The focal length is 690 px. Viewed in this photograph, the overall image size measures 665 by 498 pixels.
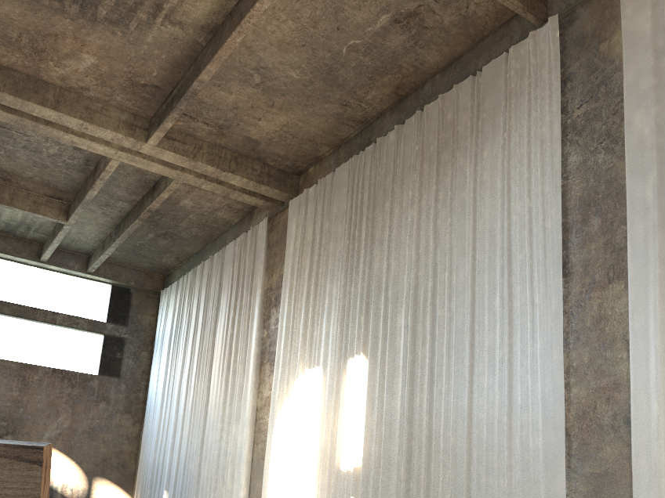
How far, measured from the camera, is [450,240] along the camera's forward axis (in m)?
10.9

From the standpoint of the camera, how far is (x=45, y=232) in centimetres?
2106

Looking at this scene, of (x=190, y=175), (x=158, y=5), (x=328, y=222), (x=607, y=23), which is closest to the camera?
(x=607, y=23)

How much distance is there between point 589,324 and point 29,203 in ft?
49.5

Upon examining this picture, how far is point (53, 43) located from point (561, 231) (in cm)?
936

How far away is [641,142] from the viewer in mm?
8429

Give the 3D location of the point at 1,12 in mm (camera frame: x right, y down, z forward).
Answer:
(-5510, -3887, 12251)

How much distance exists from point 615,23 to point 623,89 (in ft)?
3.40

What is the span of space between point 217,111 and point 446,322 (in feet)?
22.6

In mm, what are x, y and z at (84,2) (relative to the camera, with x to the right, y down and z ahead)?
(-4002, -3920, 11895)

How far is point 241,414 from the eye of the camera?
1559cm

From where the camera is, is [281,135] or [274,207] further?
[274,207]

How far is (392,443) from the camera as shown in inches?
422

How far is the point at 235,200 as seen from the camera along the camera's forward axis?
18.1m

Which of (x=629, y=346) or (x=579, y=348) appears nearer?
(x=629, y=346)

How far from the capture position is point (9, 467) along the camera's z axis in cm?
77

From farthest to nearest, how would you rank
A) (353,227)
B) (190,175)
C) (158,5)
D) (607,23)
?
1. (190,175)
2. (353,227)
3. (158,5)
4. (607,23)

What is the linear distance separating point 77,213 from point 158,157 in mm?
4283

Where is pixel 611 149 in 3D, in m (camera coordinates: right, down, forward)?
(3.52, -1.24, 8.98)

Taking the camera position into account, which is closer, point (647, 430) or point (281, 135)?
point (647, 430)

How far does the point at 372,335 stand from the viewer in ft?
39.3

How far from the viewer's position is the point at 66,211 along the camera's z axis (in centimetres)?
1889

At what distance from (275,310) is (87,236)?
816cm
